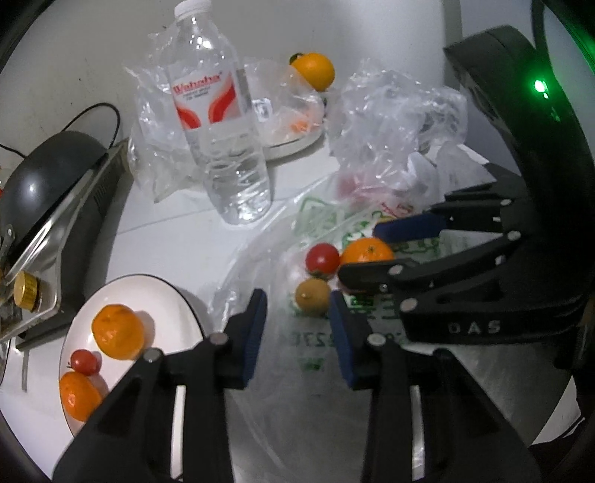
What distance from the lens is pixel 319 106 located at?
0.927 feet

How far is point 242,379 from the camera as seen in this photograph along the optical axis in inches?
2.61

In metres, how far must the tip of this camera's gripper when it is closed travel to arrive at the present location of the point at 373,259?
0.058

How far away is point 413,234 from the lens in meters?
0.150

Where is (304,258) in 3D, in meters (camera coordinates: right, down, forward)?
(0.007, 0.015, 0.181)

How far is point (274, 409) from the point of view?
11.2cm

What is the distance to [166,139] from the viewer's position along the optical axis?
20.6 centimetres

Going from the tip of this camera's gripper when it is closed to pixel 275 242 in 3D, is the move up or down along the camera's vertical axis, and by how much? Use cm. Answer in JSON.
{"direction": "up", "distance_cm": 3.3}

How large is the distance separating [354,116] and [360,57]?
461mm

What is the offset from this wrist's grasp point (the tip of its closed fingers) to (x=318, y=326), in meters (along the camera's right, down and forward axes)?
(0.016, 0.026, 0.020)

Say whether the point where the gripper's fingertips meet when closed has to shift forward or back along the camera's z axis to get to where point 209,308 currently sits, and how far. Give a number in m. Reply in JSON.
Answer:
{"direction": "forward", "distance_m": 0.039}

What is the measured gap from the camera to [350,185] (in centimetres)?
18.7

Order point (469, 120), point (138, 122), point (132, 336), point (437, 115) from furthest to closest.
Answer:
1. point (469, 120)
2. point (138, 122)
3. point (437, 115)
4. point (132, 336)

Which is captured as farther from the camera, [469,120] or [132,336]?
[469,120]

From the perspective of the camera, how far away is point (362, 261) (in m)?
0.131

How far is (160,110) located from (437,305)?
300mm

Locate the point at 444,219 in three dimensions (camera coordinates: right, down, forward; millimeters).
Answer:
(100, -14, 129)

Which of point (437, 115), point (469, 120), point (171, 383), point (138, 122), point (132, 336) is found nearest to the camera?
point (171, 383)

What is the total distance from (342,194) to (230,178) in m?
0.100

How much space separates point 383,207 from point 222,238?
15.7 cm

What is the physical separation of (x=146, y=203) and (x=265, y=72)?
260 millimetres

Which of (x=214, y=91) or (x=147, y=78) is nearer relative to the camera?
(x=214, y=91)

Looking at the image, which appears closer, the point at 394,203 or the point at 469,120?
the point at 394,203

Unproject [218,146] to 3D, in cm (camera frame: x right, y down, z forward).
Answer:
(-6.3, -7.7, 16.8)

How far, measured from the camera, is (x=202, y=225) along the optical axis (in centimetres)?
24.0

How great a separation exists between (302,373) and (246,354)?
71 millimetres

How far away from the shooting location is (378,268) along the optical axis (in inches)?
4.65
